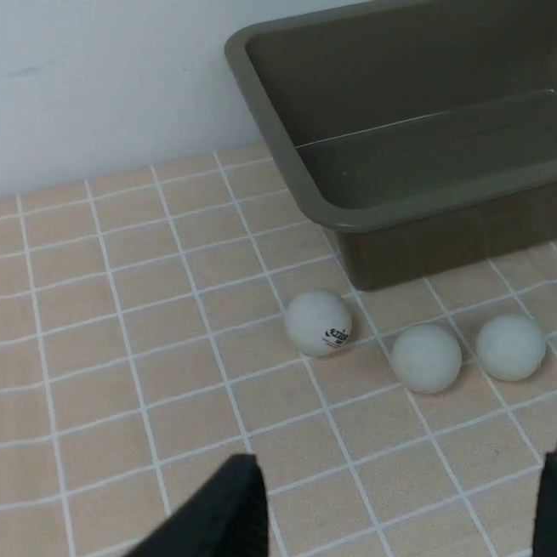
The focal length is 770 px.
[request] Would the ball near <425, 355> make it through a 0.07 m-wide passage? Return a boolean.
[reply] true
[request] How far off is the ball near <425, 355> from whoever took this picture? Round it.
[reply] 0.42 m
[request] Tell me how far it is between the box near <481, 126> and the ball near <425, 355>. Round it.
[reply] 0.27 m
